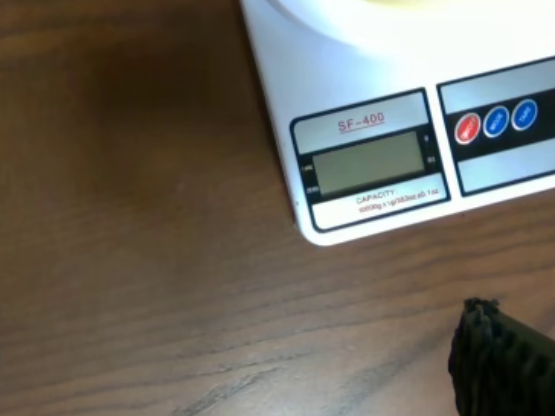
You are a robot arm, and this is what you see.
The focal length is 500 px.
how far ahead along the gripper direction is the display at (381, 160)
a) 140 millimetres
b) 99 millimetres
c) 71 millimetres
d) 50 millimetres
a
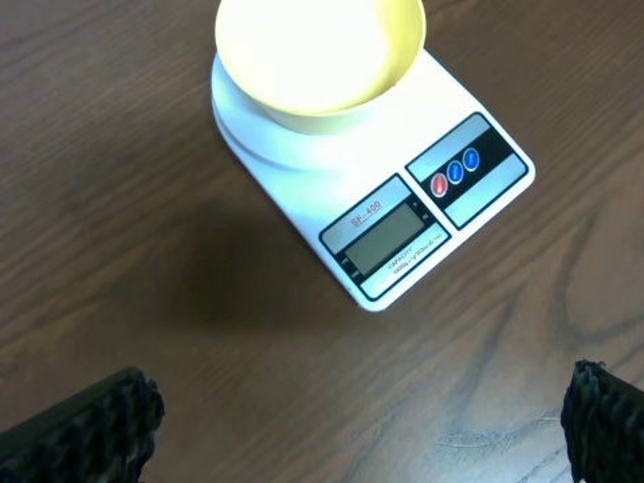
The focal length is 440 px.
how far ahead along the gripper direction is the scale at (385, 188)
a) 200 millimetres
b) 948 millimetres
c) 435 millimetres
a
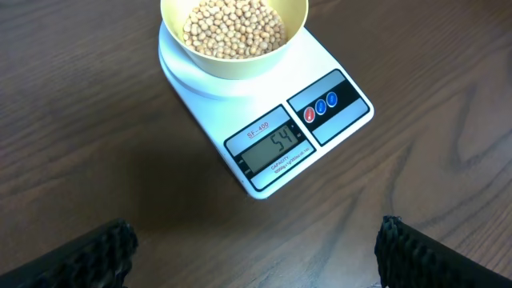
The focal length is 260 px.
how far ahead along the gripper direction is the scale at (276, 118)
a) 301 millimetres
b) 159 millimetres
b
